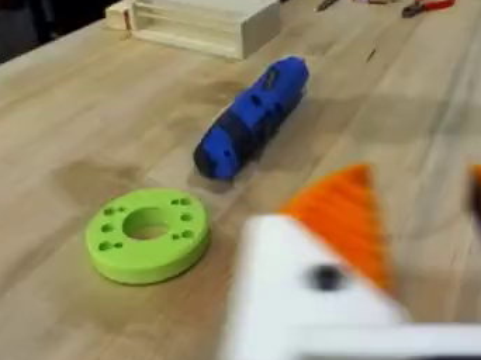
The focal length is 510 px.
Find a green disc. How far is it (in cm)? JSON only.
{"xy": [148, 229], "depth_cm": 39.9}
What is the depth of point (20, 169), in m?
0.468
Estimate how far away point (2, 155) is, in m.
0.487
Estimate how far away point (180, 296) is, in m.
0.350
